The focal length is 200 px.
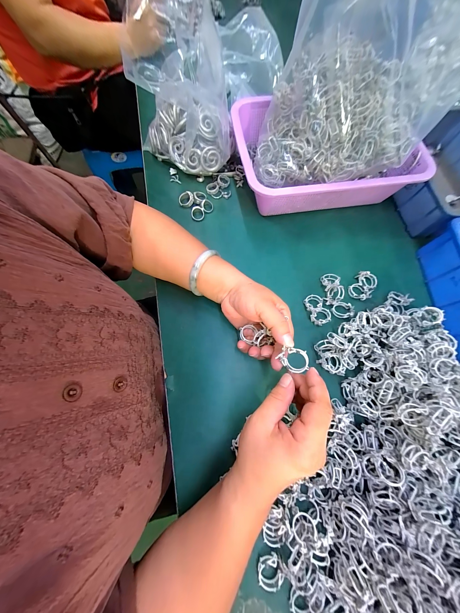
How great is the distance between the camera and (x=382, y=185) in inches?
12.05

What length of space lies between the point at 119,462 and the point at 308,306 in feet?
0.936

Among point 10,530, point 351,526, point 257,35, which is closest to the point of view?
point 10,530

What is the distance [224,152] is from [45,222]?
0.325 metres

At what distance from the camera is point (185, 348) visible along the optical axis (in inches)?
11.58

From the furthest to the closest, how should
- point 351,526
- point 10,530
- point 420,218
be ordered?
1. point 420,218
2. point 351,526
3. point 10,530

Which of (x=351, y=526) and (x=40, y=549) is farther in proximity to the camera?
(x=351, y=526)

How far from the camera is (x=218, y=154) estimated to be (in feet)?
1.181

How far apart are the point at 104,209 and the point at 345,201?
38.5 centimetres

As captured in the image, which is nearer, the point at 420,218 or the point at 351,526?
the point at 351,526

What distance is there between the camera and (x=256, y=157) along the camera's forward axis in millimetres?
325

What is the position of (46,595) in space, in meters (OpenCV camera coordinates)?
(-0.100, 0.158, 0.108)

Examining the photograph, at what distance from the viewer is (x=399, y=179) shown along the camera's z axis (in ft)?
1.006

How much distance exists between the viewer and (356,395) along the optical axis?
0.257 metres

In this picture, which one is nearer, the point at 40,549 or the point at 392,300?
the point at 40,549

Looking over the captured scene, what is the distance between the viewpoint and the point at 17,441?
0.124 m

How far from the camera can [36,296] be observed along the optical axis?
152 mm

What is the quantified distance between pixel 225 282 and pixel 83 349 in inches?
6.32

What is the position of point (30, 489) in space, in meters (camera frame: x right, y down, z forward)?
(-0.122, 0.112, 0.121)

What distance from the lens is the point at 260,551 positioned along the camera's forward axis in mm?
224

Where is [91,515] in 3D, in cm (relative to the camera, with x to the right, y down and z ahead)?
(-9.5, 14.3, 13.5)

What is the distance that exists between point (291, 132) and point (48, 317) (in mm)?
385

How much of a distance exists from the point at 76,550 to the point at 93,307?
0.543 ft
